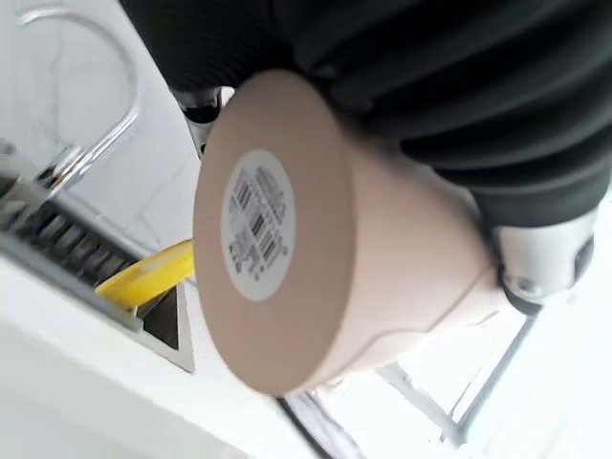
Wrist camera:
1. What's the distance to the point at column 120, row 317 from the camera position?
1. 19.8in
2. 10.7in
2. 10.7in
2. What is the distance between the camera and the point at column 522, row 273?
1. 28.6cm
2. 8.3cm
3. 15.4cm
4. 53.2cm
2. 8.3cm
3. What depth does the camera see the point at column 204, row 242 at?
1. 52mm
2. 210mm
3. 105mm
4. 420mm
3. 105mm
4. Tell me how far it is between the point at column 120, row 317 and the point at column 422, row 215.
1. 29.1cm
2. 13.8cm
1. 29.1cm
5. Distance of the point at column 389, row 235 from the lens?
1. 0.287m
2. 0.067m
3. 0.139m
2. 0.067m
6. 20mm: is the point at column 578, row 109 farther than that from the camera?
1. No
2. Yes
2. Yes
